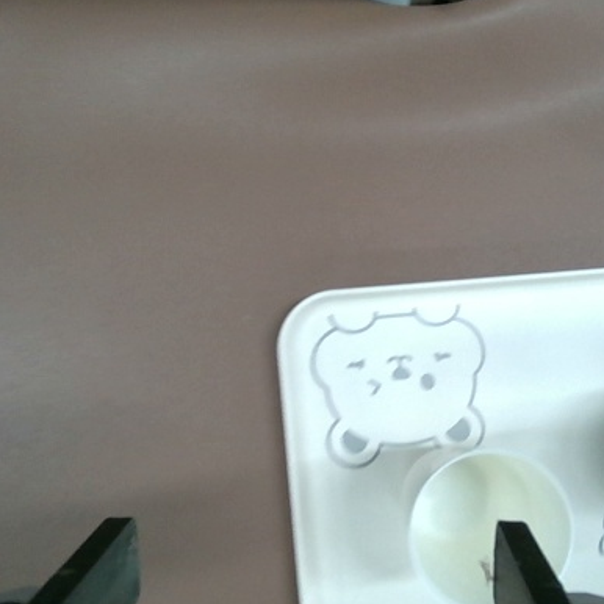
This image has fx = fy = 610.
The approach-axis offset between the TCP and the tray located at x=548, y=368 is 8 inches.
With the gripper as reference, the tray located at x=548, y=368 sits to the right.
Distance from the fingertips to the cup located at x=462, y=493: 8 inches.
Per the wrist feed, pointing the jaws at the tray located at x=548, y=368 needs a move up.
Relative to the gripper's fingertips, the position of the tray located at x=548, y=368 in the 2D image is higher.
